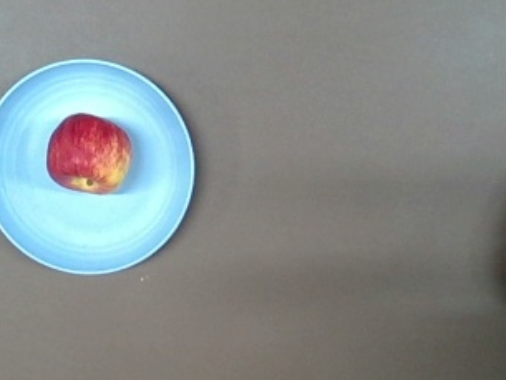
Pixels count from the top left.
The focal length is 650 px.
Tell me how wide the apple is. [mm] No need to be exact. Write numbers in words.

seventy-one millimetres

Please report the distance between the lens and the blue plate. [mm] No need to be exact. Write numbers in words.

six hundred ten millimetres

